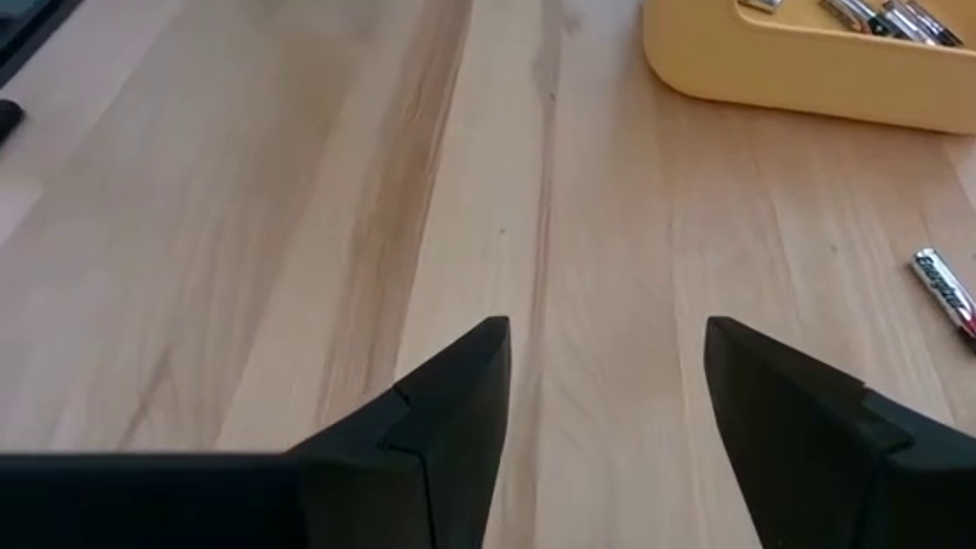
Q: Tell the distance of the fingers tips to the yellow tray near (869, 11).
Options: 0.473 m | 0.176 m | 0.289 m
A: 0.289 m
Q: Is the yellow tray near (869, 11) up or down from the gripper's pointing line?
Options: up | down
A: up
